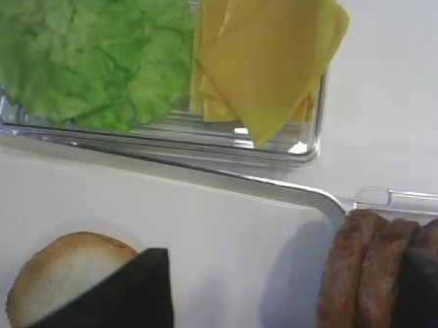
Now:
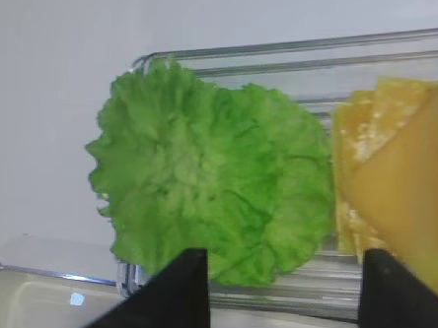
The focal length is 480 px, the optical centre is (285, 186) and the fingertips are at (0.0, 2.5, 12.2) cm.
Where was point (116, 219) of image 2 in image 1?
out of view
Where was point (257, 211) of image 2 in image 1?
[122, 68]
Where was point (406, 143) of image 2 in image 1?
[254, 23]
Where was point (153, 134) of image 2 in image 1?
out of view
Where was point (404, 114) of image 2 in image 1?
[256, 0]
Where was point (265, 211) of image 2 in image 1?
[129, 69]
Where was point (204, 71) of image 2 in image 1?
out of view
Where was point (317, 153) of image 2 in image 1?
[182, 26]
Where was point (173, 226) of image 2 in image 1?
[38, 64]
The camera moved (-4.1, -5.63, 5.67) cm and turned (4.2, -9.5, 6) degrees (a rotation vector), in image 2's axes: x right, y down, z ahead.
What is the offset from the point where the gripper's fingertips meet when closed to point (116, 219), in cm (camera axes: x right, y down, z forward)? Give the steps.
Same point in image 1: out of view, so can't triangulate
Depth by eye ~ 21.4 cm
Right of the camera = (x - centre x) * depth / focal length = (116 - 285) * 21.4 / 480 = -7.5 cm
Down from the camera = (y - centre y) * depth / focal length = (219 - 186) * 21.4 / 480 = 1.5 cm
Offset = (right, down, depth) - fingertips = (-7.5, 1.5, 21.4) - (0.0, 2.5, 12.2) = (-7.5, -1.0, 9.2) cm
Between the fingers? no
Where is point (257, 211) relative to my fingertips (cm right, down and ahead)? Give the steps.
Same point in image 1: (122, 68)
Lens distortion: small
Without the rotation = (122, 68) rotated by (-4.2, 9.5, -6) degrees = (199, 121)
Disparity in y = 121 - 211 = -90 px
Pixels from centre = 121 - 186 = -65 px
Depth = (focal length * move down - pixels from centre * move ahead) / disparity = (480 * (-5.63) - (-65) * 5.67) / (-90) = (-2702.4 - (-368.55)) / (-90) = -2333.85 / (-90) = 25.9 cm
Right of the camera = (x - centre x) * depth / focal length = (257 - 285) * 25.9 / 480 = -1.5 cm
Down from the camera = (y - centre y) * depth / focal length = (211 - 186) * 25.9 / 480 = 1.3 cm
Offset = (right, down, depth) - fingertips = (-1.5, 1.3, 25.9) - (0.0, 2.5, 12.2) = (-1.5, -1.2, 13.7) cm
Between the fingers? no
